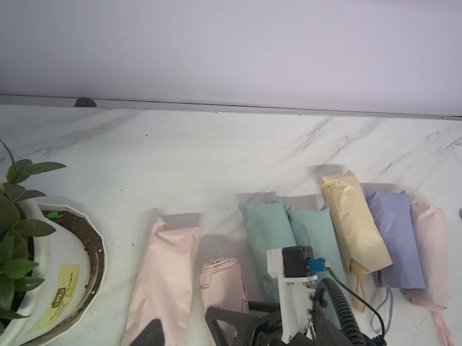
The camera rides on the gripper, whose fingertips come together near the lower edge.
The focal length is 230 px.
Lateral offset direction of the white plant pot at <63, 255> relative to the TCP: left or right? Left!
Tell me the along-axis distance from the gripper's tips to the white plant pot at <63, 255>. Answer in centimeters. About 13 centimetres, forward only.
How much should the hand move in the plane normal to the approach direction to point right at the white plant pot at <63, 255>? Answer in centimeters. It's 19 centimetres to the left and 7 centimetres down in the gripper's frame.
